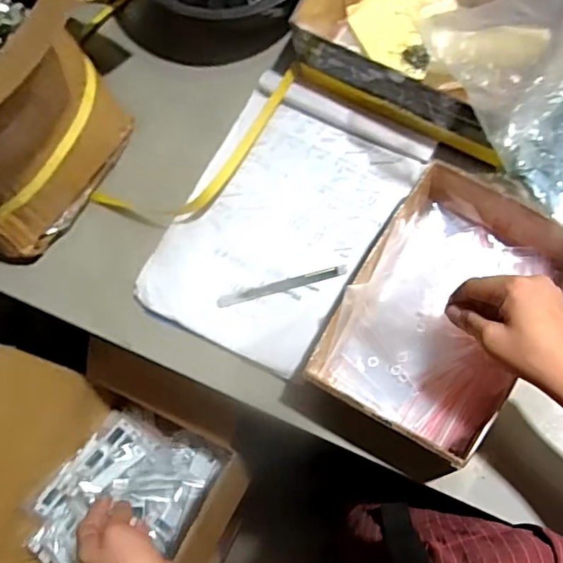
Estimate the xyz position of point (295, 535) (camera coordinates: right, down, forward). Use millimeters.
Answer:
(27, 576, 1138)

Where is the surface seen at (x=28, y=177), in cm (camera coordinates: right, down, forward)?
(-23.7, -8.8, 63.0)

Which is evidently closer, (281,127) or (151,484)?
(281,127)

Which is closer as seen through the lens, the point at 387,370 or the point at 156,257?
the point at 387,370

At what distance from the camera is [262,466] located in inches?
46.74

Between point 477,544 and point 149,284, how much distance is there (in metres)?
0.435

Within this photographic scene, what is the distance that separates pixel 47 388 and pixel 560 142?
2.284 ft

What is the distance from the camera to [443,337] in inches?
20.32

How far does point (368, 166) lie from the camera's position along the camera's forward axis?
622mm

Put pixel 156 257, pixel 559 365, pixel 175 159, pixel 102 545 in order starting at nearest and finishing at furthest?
pixel 559 365 < pixel 102 545 < pixel 156 257 < pixel 175 159

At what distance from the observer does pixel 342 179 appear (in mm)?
631

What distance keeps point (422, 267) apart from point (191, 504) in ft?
1.561

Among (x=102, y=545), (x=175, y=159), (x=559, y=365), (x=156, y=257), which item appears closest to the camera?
(x=559, y=365)

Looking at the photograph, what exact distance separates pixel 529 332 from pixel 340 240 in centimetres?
26.2

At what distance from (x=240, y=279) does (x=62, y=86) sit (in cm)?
23.6

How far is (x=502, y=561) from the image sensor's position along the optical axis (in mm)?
350

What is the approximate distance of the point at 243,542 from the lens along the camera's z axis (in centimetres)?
115.4

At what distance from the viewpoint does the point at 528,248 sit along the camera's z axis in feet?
1.721

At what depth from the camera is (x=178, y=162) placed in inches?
28.47

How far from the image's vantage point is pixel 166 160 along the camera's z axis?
722mm

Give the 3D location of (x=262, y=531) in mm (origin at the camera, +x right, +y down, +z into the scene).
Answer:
(-46, 568, 1156)

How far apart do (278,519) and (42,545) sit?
0.512 metres
